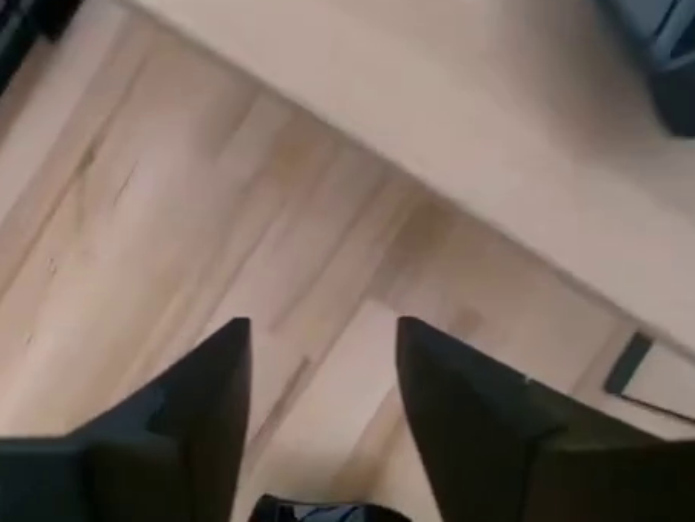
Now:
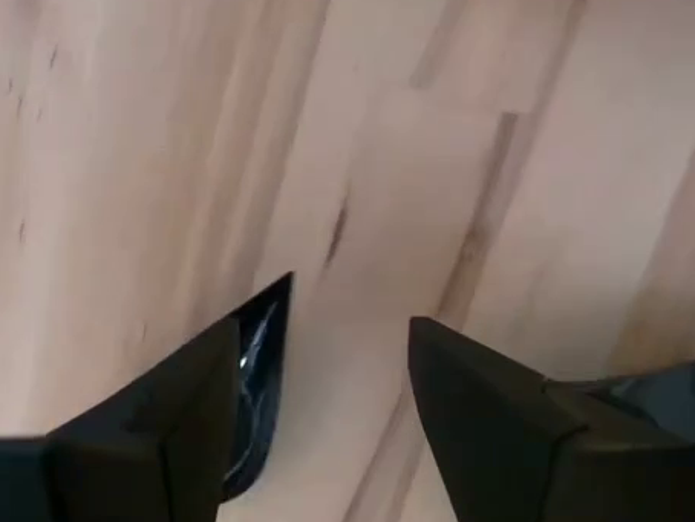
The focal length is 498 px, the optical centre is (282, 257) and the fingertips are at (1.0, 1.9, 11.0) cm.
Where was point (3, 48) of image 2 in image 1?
[55, 239]
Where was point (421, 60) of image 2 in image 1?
[274, 319]
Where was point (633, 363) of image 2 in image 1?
[339, 490]
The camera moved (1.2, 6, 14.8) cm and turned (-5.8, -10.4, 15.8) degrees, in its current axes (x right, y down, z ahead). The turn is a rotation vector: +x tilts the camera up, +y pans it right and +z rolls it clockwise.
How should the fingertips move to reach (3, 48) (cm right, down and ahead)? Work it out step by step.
Match in image 1: (55, 239)
Lens distortion: small
Without the rotation = (55, 239) rotated by (5.8, 10.4, -15.8) degrees = (152, 238)
Shift in y = 238 − 48 = 190 px
Pixels from centre = 238 − 257 = -19 px
Depth = (focal length × move down − pixels from centre × move ahead) / shift = (498 × 6 − (-19) × 14.8) / 190 = (2988 − (-281.2)) / 190 = 3269.2 / 190 = 17.2 cm
Right of the camera ≈ -9.8 cm
Down from the camera ≈ -7.3 cm
Offset = (right, down, depth) − fingertips = (-9.8, -7.3, 17.2) − (1.0, 1.9, 11.0) = (-10.8, -9.2, 6.2) cm
Between the fingers? no
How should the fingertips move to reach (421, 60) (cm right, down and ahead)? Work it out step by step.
Match in image 1: (274, 319)
Lens distortion: small
Without the rotation = (274, 319) rotated by (5.8, 10.4, -15.8) degrees = (374, 257)
Shift in y = 257 − 60 = 197 px
Pixels from centre = 257 − 257 = 0 px
Depth = (focal length × move down − pixels from centre × move ahead) / shift = (498 × 6 − 0 × 14.8) / 197 = (2988 − 0) / 197 = 2988 / 197 = 15.2 cm
Right of the camera = (x − centre x) × depth / focal length = (421 − 282) × 15.2 / 498 = 4.2 cm
Down from the camera = (y − centre y) × depth / focal length = (60 − 257) × 15.2 / 498 = -6.0 cm
Offset = (right, down, depth) − fingertips = (4.2, -6.0, 15.2) − (1.0, 1.9, 11.0) = (3.2, -7.9, 4.2) cm
Between the fingers? no
